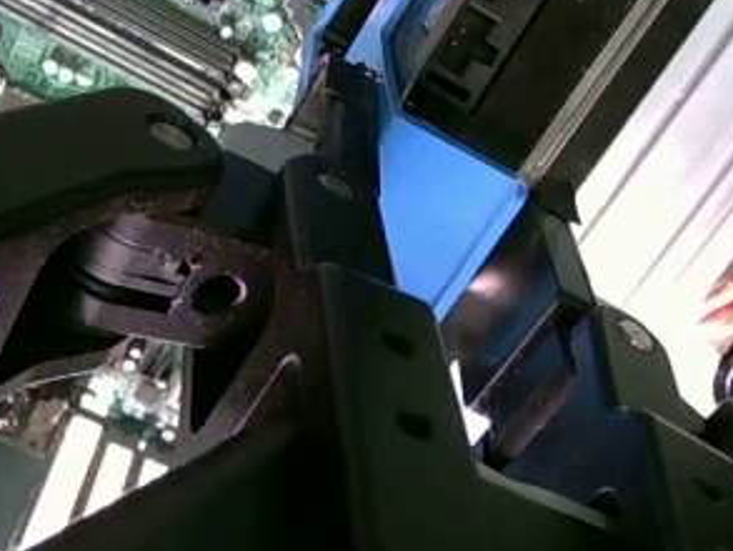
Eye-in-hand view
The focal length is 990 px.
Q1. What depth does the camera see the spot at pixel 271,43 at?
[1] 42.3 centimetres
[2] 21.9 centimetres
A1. [1]

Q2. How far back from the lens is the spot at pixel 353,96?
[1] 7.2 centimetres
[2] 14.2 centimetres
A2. [2]

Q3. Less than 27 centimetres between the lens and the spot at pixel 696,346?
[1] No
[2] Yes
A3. [1]

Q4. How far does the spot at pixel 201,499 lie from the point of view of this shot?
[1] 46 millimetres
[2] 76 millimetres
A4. [2]

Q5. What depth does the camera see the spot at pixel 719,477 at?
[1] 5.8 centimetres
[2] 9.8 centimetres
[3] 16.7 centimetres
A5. [2]

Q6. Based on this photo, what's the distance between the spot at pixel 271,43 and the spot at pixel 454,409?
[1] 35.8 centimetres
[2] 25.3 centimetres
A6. [1]

